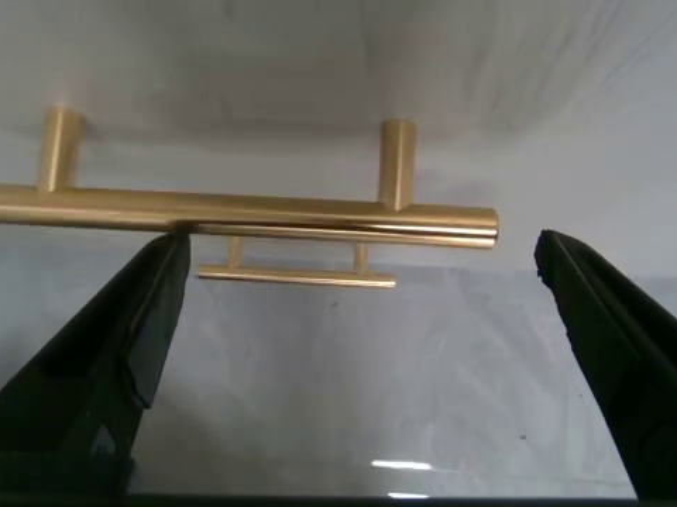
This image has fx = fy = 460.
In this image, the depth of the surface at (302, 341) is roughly 47.3 centimeters.
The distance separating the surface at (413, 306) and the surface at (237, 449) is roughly 23.6 centimeters.
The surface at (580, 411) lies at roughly 46.5 centimeters from the camera.
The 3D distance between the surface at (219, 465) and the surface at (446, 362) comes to 25.9 centimeters.
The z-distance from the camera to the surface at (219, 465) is 47.8 centimeters.
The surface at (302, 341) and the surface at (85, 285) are 24.0 centimeters apart.
